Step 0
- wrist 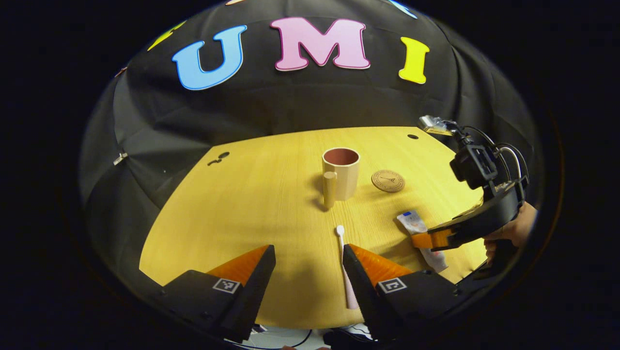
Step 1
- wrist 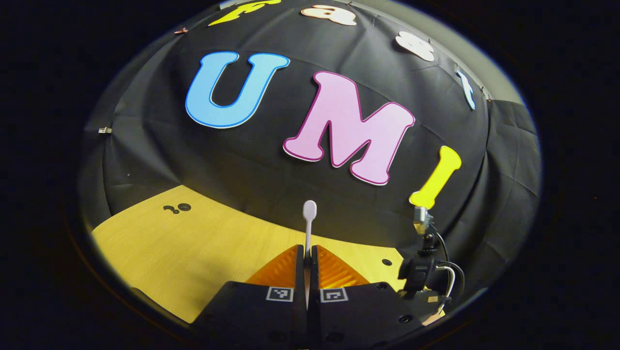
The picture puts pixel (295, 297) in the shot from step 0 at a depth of 0.176 meters.
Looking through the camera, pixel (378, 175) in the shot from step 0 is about 0.386 meters away.
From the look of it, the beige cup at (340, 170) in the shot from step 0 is 0.283 meters from the camera.
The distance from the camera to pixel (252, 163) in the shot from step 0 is 0.497 meters.
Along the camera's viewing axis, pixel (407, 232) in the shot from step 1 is 0.568 meters out.
